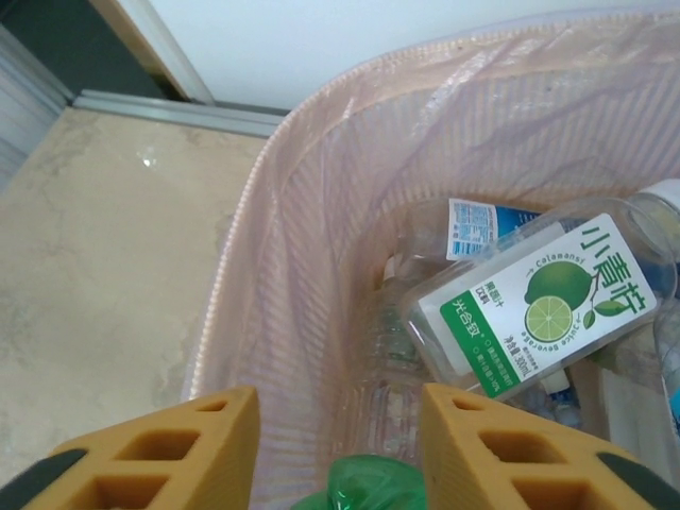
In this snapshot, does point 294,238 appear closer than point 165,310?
Yes

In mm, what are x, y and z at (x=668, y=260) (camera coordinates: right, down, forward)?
(165, 4, 206)

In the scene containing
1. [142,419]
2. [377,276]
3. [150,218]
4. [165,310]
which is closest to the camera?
[142,419]

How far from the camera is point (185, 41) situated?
65.7 cm

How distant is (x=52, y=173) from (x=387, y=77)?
2.370 ft

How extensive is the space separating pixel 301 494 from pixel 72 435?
16.74 inches

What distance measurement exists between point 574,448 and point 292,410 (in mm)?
147

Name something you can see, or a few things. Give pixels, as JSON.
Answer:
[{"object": "green bottle", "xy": [356, 487]}]

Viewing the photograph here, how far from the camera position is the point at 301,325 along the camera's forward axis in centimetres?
20.8

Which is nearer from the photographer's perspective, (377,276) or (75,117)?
(377,276)

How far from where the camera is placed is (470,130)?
0.707 ft

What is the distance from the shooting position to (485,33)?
17.7 centimetres

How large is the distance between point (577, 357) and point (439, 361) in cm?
6.6

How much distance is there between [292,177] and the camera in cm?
19.3

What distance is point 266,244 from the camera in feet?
0.593

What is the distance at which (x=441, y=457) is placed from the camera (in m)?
0.075

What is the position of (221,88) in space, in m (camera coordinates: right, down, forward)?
(-0.204, -0.288, 0.733)

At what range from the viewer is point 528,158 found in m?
0.231
